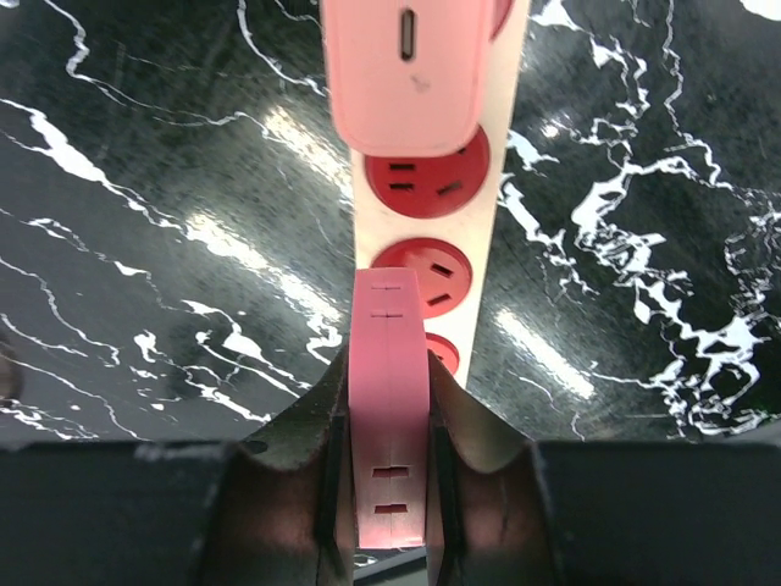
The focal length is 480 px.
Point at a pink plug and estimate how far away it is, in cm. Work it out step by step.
Location: (388, 322)
Edge pixels: (389, 267), (389, 548)
Apparent size = 548 − 267 = 281 px
Real size ≈ 7.1 cm
Distance from the camera = focal length × real size / apparent size = 480 × 7.1 / 281 = 12.1 cm
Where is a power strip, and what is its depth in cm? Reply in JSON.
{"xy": [427, 175], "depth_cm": 14.1}
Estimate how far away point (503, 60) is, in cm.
12.1
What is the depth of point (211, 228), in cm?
19.1
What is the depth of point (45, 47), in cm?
14.6
